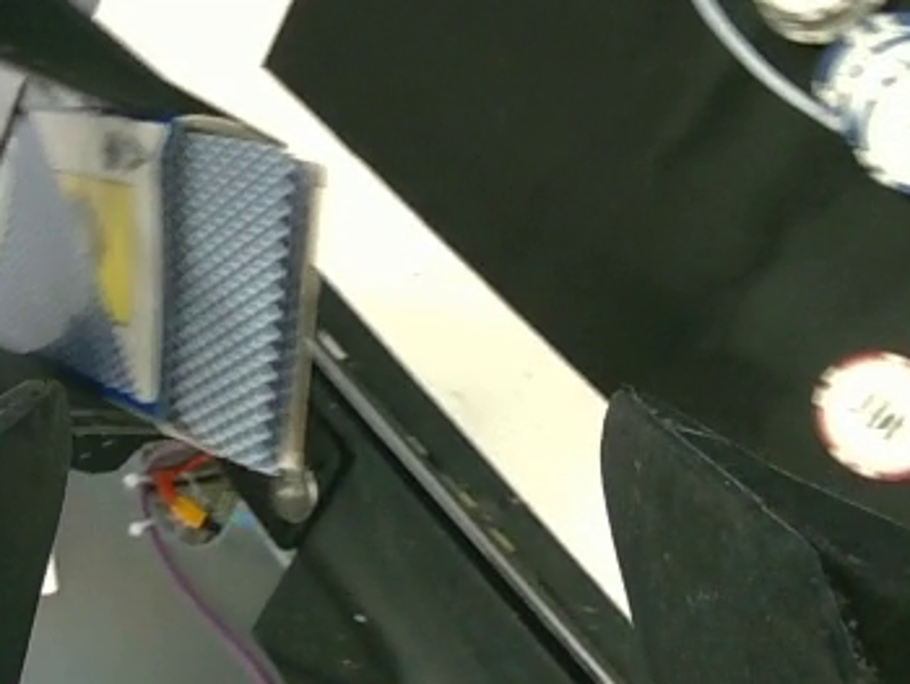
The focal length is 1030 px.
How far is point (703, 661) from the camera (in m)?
0.106
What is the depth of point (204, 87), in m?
0.579
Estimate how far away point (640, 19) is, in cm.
38.8
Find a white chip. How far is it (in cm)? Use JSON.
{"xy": [885, 412], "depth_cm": 32.1}
